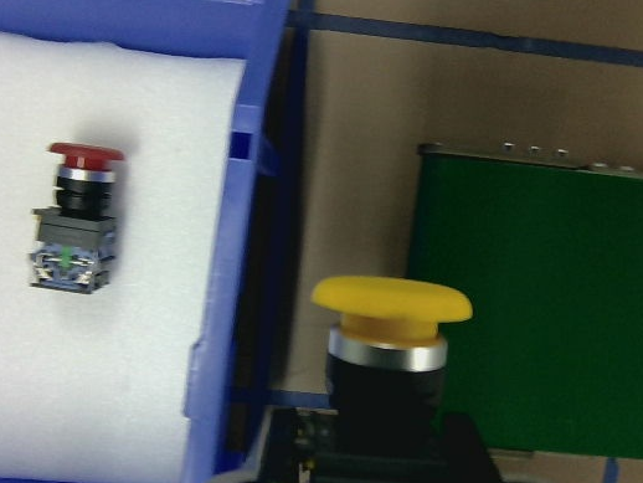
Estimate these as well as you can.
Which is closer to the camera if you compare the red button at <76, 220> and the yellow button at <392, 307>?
The yellow button
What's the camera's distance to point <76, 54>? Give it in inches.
12.9 in
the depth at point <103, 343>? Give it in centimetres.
33.9 cm
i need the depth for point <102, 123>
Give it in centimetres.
33.0 cm
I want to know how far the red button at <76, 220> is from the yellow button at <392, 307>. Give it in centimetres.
22.2 cm
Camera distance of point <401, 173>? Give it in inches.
14.4 in
